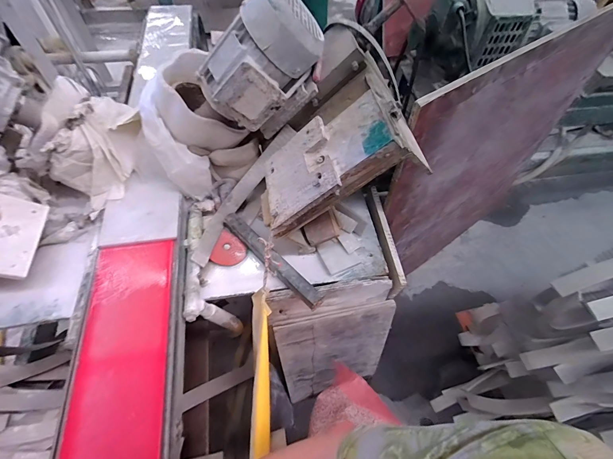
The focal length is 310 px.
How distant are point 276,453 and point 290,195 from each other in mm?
381

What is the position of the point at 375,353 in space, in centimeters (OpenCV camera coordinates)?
(21.6, 39.0, 97.0)

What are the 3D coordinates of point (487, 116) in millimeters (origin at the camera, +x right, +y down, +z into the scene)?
(477, -298, 818)

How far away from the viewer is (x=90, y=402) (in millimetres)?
479

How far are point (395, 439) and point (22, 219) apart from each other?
0.753 meters

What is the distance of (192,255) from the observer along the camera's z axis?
65.7 cm

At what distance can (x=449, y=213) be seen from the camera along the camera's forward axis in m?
1.282

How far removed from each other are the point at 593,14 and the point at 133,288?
54.52 inches

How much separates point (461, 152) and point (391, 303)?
471 mm

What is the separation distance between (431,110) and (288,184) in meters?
0.313

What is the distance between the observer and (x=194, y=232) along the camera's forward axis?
69.4cm

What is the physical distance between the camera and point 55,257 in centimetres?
67.1

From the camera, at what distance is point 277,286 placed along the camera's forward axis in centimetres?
67.2

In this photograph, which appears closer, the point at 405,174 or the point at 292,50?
the point at 292,50

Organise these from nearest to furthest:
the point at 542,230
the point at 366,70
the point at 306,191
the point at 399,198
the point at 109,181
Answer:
the point at 306,191 < the point at 366,70 < the point at 109,181 < the point at 399,198 < the point at 542,230

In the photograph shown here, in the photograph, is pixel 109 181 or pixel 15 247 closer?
pixel 15 247

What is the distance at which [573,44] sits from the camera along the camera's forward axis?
34.15 inches

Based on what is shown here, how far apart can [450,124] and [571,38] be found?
0.467 m

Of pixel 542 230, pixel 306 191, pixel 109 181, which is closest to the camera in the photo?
pixel 306 191

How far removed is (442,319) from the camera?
1.399 m

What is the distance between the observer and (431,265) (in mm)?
1631

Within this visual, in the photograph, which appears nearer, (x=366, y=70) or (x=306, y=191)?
(x=306, y=191)

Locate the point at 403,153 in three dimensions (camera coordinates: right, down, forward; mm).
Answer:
(153, -120, 488)
